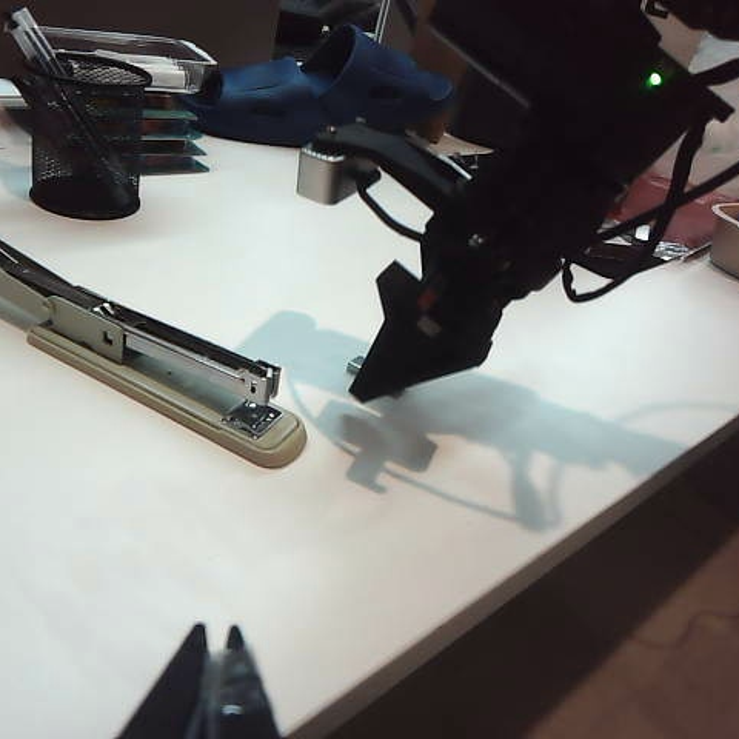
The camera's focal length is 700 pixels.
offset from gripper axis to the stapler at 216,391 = left: 1.1 inches, then down: 4.1 inches
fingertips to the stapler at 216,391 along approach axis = 9.6 inches
